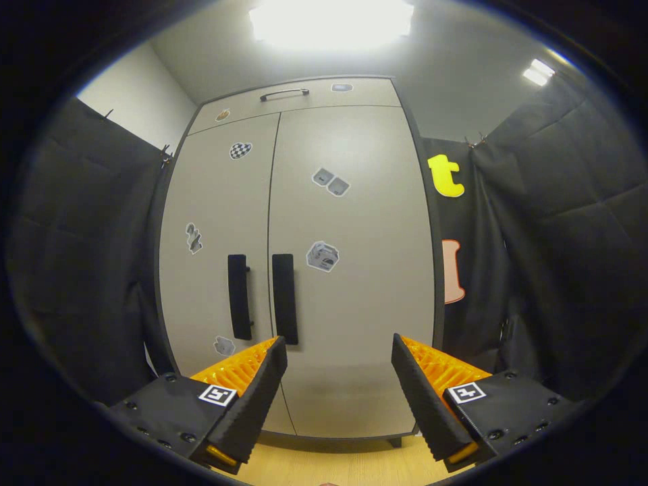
I need the actual distance from the point at 246,117 to the point at 222,352, not the on-screen one.
Roughly 0.553 m.
What is the Euclidean distance between the point at 372,383 and the point at 252,271?
Roughly 0.286 m.
I want to know how far the point at 252,271 is from the camera.
Roughly 0.328 m.
Pick the farther one: the point at 501,322 or the point at 246,117.
The point at 501,322.
Farther one, the point at 372,383 or the point at 222,352?
The point at 222,352.
